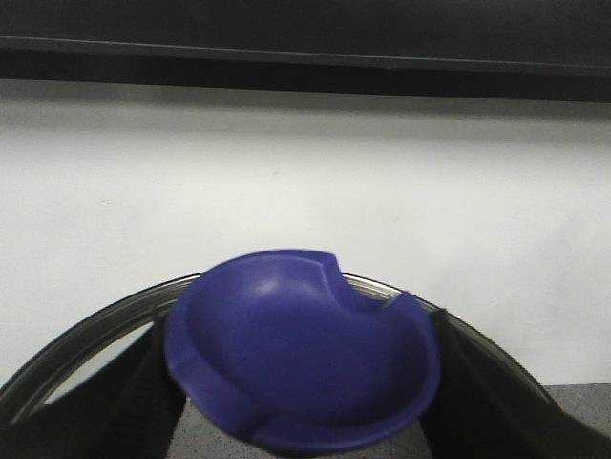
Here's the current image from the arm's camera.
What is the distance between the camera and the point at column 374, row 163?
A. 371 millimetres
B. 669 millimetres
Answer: A. 371 millimetres
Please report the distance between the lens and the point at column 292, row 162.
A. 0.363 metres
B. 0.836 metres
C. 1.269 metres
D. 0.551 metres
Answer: A. 0.363 metres
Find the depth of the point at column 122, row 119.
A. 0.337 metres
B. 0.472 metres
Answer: A. 0.337 metres
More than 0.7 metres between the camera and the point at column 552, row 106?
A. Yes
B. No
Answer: B. No
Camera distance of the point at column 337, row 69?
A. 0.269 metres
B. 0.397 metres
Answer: A. 0.269 metres
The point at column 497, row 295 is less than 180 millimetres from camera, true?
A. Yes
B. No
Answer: B. No
